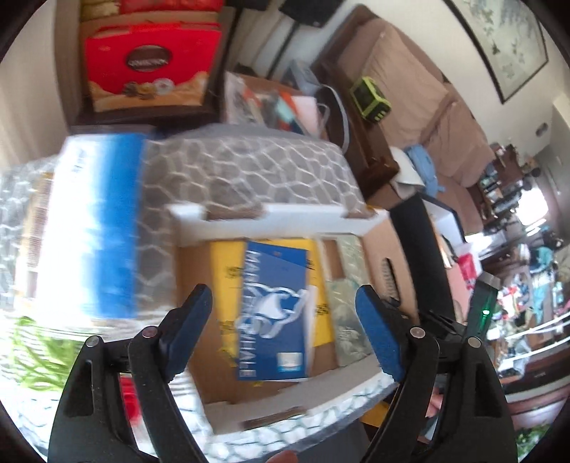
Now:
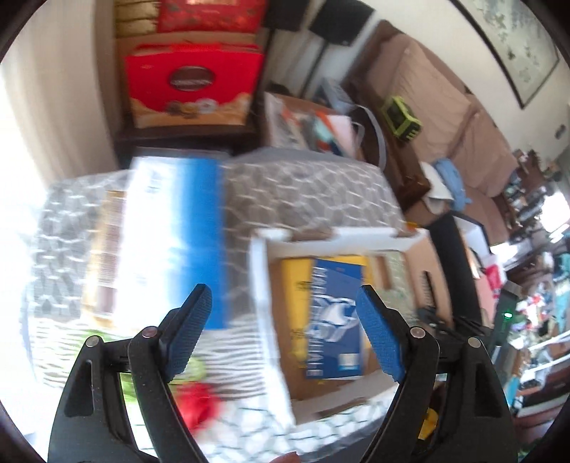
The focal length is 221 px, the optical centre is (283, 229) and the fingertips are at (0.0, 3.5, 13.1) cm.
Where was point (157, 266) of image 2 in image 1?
[73, 249]
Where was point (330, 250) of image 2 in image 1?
[266, 232]
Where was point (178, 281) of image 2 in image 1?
[92, 264]
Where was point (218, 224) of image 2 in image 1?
[139, 203]
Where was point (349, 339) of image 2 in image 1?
[289, 335]
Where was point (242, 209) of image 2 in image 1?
[172, 186]
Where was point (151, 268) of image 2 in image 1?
[68, 250]
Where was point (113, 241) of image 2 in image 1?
[40, 224]
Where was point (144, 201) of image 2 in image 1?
[69, 180]
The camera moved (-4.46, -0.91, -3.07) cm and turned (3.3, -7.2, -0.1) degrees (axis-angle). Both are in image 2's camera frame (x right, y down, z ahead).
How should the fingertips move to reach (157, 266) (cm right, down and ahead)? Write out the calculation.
Same point in image 1: (73, 249)
Lens distortion: too large to triangulate
Estimated depth ≈ 16.1 cm
Right of the camera ≈ -10.5 cm
Down from the camera ≈ 3.1 cm
From the fingertips = (right, down, depth) - fingertips = (-10.5, 3.1, 16.1) - (0.0, 3.5, 13.1) = (-10.5, -0.4, 3.0) cm
If I closed now, would that point be between the fingertips? no
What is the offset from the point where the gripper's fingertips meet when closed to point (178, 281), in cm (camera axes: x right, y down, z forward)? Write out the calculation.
Same point in image 1: (92, 264)
Lens distortion: too large to triangulate
Estimated depth ≈ 16.3 cm
Right of the camera ≈ -8.6 cm
Down from the camera ≈ 4.2 cm
From the fingertips = (right, down, depth) - fingertips = (-8.6, 4.2, 16.3) - (0.0, 3.5, 13.1) = (-8.6, 0.7, 3.2) cm
If I closed now, would that point be between the fingertips? no
